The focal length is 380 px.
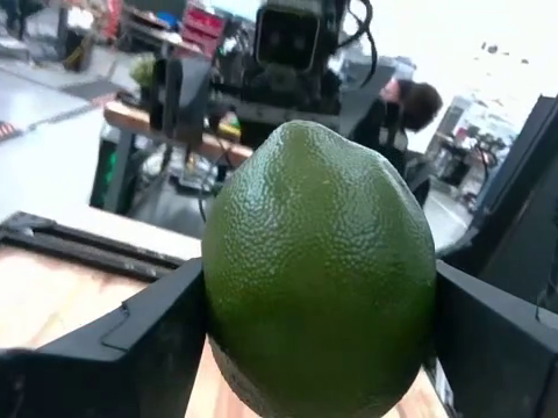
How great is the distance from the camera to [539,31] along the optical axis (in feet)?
13.991

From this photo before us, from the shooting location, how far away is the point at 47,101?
12.560ft

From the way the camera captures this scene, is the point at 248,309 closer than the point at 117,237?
Yes

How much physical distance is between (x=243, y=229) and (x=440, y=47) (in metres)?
5.394

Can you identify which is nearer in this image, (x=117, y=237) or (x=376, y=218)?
(x=376, y=218)

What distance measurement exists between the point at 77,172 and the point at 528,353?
311.7cm

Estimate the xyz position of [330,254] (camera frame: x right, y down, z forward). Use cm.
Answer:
(1.2, 1.0, 8.5)

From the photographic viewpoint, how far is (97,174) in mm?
2018

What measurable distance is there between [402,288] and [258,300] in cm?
3.4

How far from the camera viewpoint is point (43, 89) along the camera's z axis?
411.9 cm

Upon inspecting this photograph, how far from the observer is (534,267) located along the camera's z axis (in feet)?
2.872

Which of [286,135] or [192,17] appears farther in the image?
[192,17]

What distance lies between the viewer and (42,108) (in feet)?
11.893

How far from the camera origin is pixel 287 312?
3.40 inches

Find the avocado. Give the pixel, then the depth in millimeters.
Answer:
[319,266], 85 millimeters

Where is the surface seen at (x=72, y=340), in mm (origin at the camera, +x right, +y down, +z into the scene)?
(-33, 21, 61)

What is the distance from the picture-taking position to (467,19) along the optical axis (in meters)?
4.453

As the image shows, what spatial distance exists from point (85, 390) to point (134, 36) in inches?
244.62
